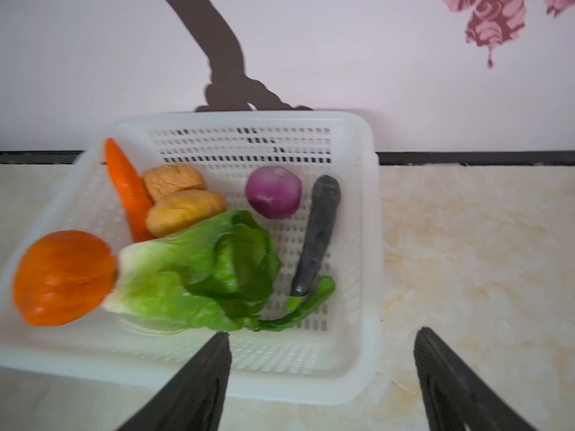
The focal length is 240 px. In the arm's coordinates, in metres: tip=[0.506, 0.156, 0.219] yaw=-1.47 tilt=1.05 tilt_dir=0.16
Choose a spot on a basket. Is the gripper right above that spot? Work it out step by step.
Basket: at (302, 369)
Spot straight below the gripper: (338, 362)
Gap right in the picture ≈ -0.025 m
Gap up in the picture ≈ -0.007 m
Picture right, in the arm's axes = (cos(yaw), sin(yaw)) = (cos(-1.47), sin(-1.47)) = (0.101, -0.995)
Picture up, in the arm's axes = (-sin(yaw), cos(yaw)) = (0.995, 0.101)
Move = gap right · picture right + gap up · picture up = -0.025 · (0.101, -0.995) + (-0.007) · (0.995, 0.101) = (-0.009, 0.024) m
Target = tip + move = (0.506, 0.156) + (-0.009, 0.024) = (0.497, 0.180) m
Distance to move = √((-0.009)² + 0.024²) = 0.026 m
Lined up (within 0.02 m)? 0.026 ≥ 0.02, so no
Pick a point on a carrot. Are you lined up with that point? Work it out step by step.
Carrot: at (129, 186)
Spot straight below the gripper: (338, 362)
Gap right in the picture ≈ -0.251 m
Gap up in the picture ≈ 0.176 m
Picture right, in the arm's axes = (cos(yaw), sin(yaw)) = (cos(-1.47), sin(-1.47)) = (0.101, -0.995)
Picture up, in the arm's axes = (-sin(yaw), cos(yaw)) = (0.995, 0.101)
Move = gap right · picture right + gap up · picture up = -0.251 · (0.101, -0.995) + 0.176 · (0.995, 0.101) = (0.150, 0.268) m
Target = tip + move = (0.506, 0.156) + (0.150, 0.268) = (0.656, 0.424) m
Distance to move = √(0.150² + 0.268²) = 0.307 m
Lined up (within 0.02 m)? 0.307 ≥ 0.02, so no
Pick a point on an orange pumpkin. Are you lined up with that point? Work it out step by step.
Orange pumpkin: at (67, 267)
Spot straight below the gripper: (338, 362)
Gap right in the picture ≈ -0.228 m
Gap up in the picture ≈ 0.064 m
Picture right, in the arm's axes = (cos(yaw), sin(yaw)) = (cos(-1.47), sin(-1.47)) = (0.101, -0.995)
Picture up, in the arm's axes = (-sin(yaw), cos(yaw)) = (0.995, 0.101)
Move = gap right · picture right + gap up · picture up = -0.228 · (0.101, -0.995) + 0.064 · (0.995, 0.101) = (0.041, 0.233) m
Target = tip + move = (0.506, 0.156) + (0.041, 0.233) = (0.547, 0.389) m
Distance to move = √(0.041² + 0.233²) = 0.237 m
Lined up (within 0.02 m)? 0.237 ≥ 0.02, so no
